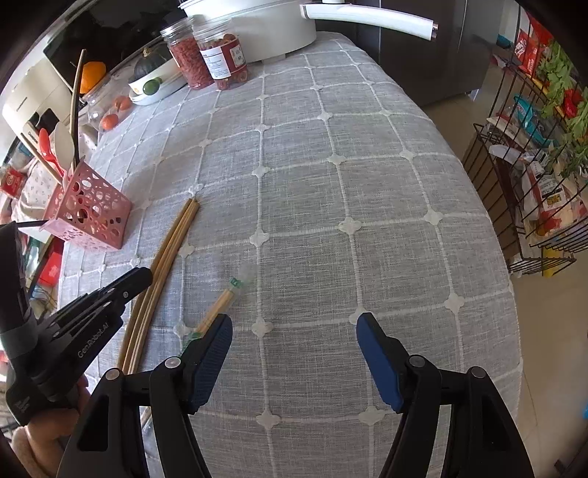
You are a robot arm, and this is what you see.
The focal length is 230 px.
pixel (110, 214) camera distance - 7.5 inches
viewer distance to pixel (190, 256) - 7.3 inches
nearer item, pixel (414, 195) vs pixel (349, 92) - Pixel (414, 195)
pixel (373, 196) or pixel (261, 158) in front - Pixel (373, 196)
